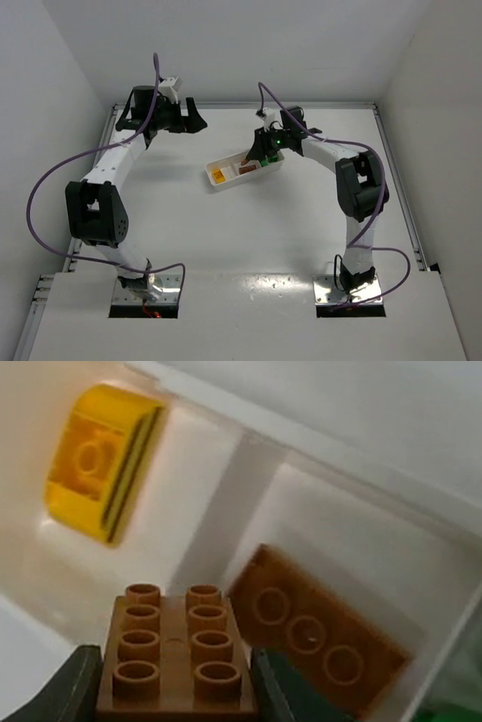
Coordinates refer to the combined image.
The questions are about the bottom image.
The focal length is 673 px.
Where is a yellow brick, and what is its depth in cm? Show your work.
Pixel: (96, 465)
Edges: (75, 531), (127, 388)
Apparent span = √((127 − 75)² + (531 − 388)²) = 152 px
Actual span ≈ 6.1 cm
Distance from the camera = focal length × actual span ÷ apparent span = 673 × 6.1 ÷ 152 = 27.0 cm
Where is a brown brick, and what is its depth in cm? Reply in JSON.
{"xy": [176, 666], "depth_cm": 14.2}
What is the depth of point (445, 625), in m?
0.216
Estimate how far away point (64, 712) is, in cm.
10.3
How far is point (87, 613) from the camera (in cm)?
27.3
